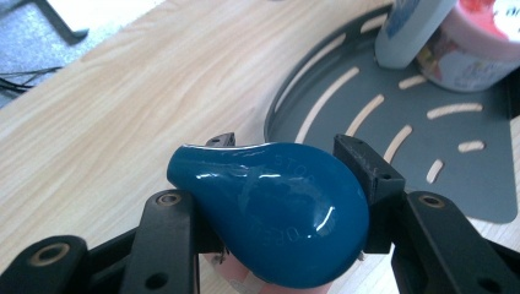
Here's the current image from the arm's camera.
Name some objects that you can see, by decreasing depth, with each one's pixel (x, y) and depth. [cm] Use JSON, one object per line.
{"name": "dark gray slotted tray", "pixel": [456, 146], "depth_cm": 24.7}
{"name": "pink plastic jar", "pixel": [477, 44], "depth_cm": 21.3}

